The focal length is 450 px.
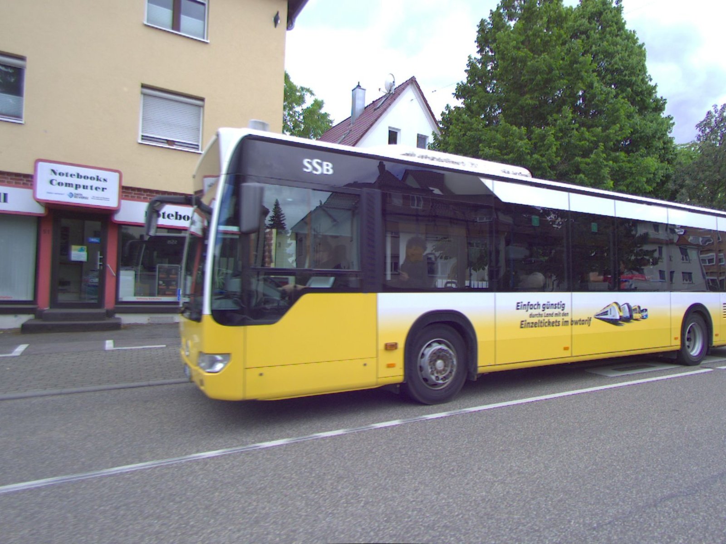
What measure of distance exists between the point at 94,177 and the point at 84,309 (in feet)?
9.97

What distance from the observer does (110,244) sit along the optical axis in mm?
11026

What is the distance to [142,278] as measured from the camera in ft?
47.5

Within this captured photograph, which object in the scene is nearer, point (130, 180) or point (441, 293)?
point (441, 293)

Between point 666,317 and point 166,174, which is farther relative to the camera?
point 166,174

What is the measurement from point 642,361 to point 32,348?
11383 mm

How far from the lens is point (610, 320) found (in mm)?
6846

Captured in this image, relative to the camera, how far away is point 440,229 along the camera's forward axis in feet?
27.0

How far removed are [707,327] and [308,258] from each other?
8397 mm

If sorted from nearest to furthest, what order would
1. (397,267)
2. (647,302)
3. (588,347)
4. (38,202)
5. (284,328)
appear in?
(284,328) < (397,267) < (588,347) < (647,302) < (38,202)

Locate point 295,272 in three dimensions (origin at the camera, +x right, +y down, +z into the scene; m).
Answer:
(-0.69, 0.01, 4.63)

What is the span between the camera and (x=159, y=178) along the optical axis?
11.3m

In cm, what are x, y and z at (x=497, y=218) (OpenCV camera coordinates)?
(252, -96, 826)

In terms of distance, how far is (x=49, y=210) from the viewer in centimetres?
1035

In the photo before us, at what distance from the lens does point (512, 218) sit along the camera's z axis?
331 inches

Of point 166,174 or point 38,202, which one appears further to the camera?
point 166,174

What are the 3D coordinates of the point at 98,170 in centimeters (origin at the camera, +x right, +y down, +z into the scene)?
(-571, -211, 991)

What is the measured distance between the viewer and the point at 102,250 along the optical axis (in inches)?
431

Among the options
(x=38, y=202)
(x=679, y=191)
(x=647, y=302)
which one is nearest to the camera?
(x=647, y=302)

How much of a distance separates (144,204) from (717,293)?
1265cm

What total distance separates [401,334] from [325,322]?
0.91 metres

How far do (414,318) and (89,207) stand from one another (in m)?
8.20

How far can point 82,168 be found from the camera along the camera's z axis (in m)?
9.79
